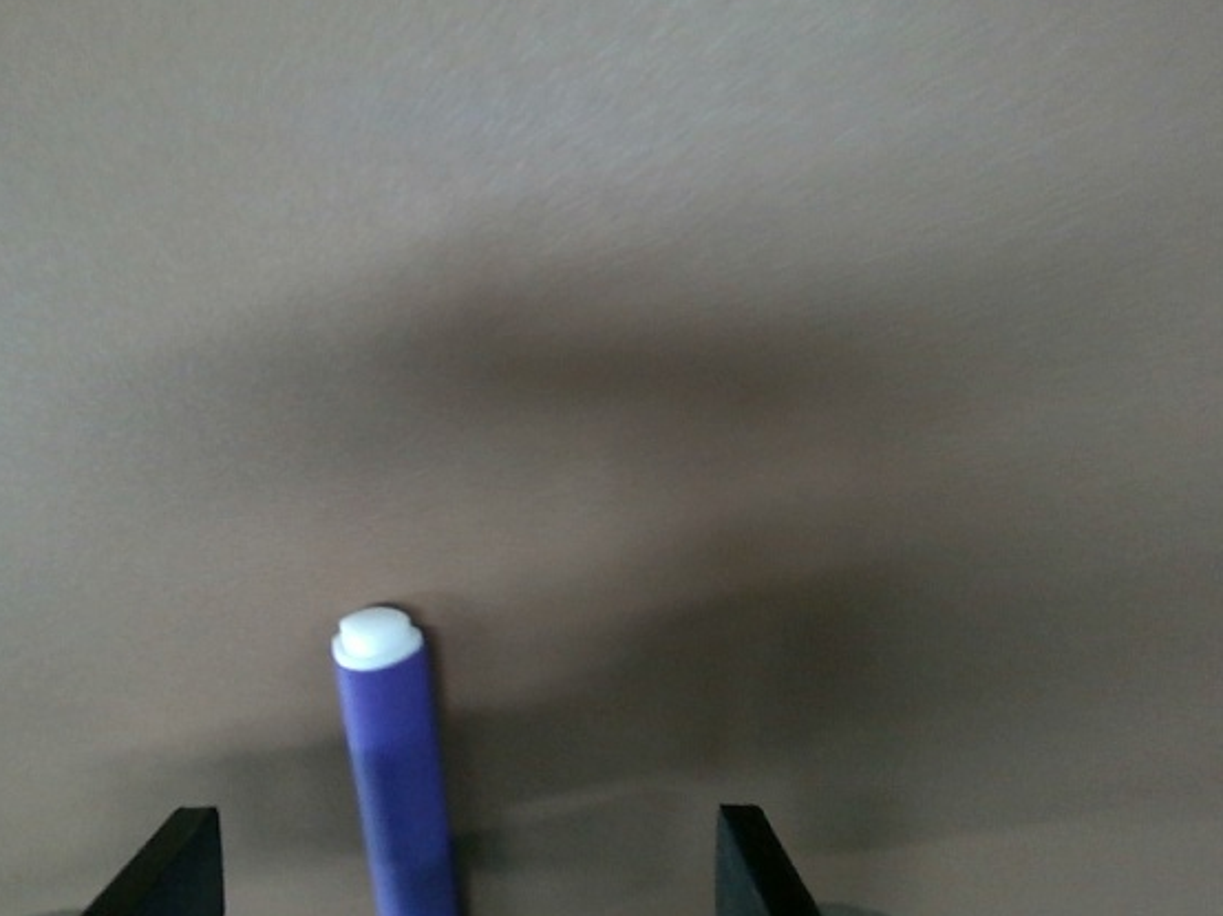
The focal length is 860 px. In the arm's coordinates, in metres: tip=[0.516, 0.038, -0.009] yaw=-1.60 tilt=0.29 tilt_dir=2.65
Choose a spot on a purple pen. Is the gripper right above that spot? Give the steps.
Purple pen: pixel (380, 658)
Where the gripper would land: (469, 827)
Offset right in the picture ≈ -0.011 m
Offset up in the picture ≈ 0.043 m
Picture right, in the arm's axes = (cos(yaw), sin(yaw)) = (cos(-1.60), sin(-1.60)) = (-0.029, -1.000)
Picture up, in the arm's axes = (-sin(yaw), cos(yaw)) = (1.000, -0.029)
Move = offset right × picture right + offset up × picture up = -0.011 × (-0.029, -1.000) + 0.043 × (1.000, -0.029) = (0.043, 0.010) m
Goal = tip + move = (0.516, 0.038) + (0.043, 0.010) = (0.559, 0.048) m
Length of the move = √(0.043² + 0.010²) = 0.044 m
Lined up (within 0.02 m)? 0.044 ≥ 0.02, so no
